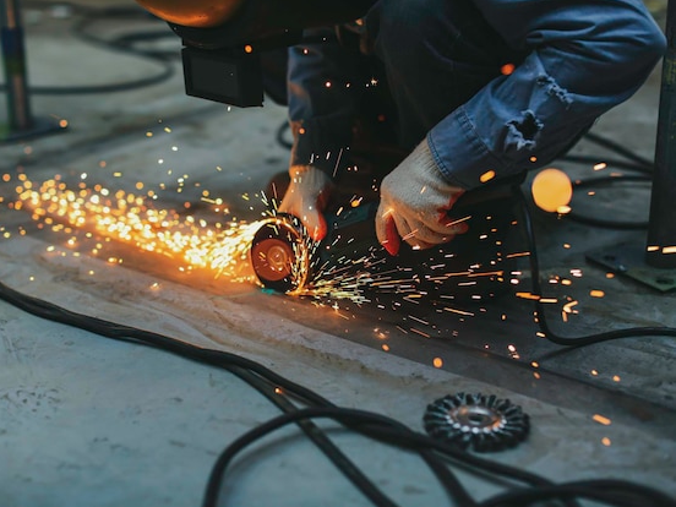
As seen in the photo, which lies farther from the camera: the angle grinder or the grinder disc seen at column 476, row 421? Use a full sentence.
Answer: Of the angle grinder and the grinder disc seen at column 476, row 421, the one sitting further away is the angle grinder.
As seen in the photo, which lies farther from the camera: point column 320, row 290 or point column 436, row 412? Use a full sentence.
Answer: Of point column 320, row 290 and point column 436, row 412, the one sitting further away is point column 320, row 290.
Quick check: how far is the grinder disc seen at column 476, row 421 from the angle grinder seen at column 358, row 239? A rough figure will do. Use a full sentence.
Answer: Going straight from the grinder disc seen at column 476, row 421 to the angle grinder seen at column 358, row 239 covers 0.3 meters.
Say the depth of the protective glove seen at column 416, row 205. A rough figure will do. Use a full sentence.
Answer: The protective glove seen at column 416, row 205 appears at a camera distance of 1.4 meters.
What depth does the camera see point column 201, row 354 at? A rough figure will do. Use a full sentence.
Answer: The distance from the camera to point column 201, row 354 is 1.4 meters.
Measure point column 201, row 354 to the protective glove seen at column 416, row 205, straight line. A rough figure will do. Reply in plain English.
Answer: Straight-line distance, point column 201, row 354 to the protective glove seen at column 416, row 205: 0.3 meters.
